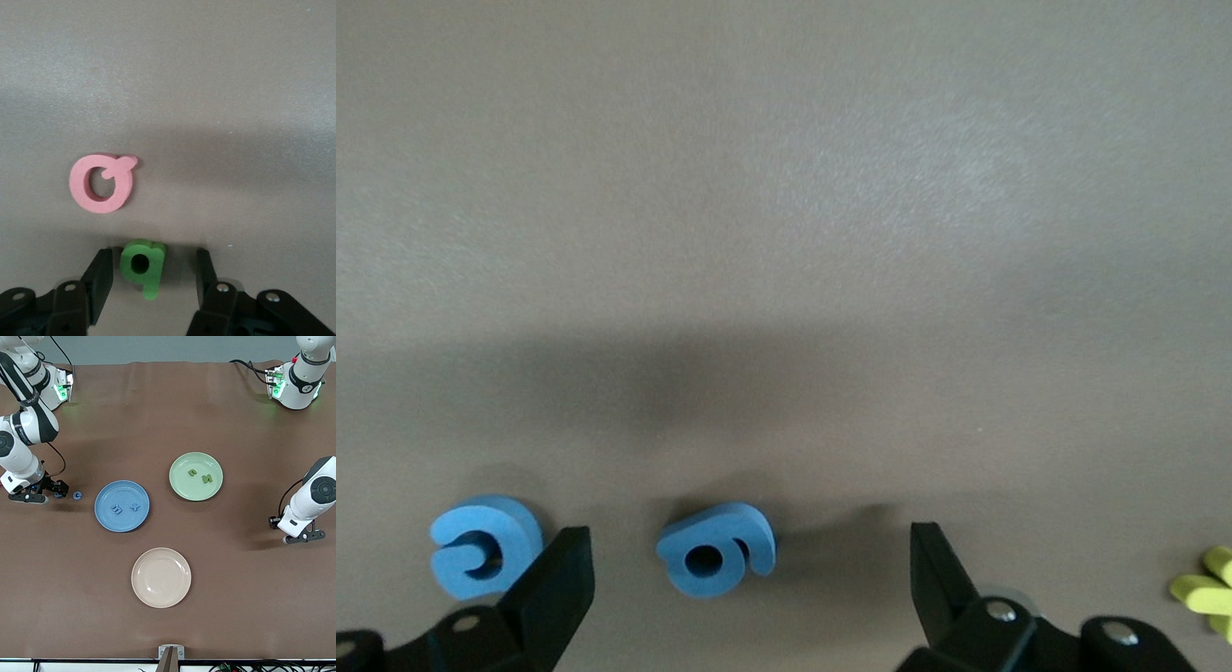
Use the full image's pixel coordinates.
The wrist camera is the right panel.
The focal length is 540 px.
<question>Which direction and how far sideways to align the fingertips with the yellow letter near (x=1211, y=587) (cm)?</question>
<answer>right by 13 cm</answer>
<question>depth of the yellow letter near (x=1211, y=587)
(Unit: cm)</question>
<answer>16 cm</answer>
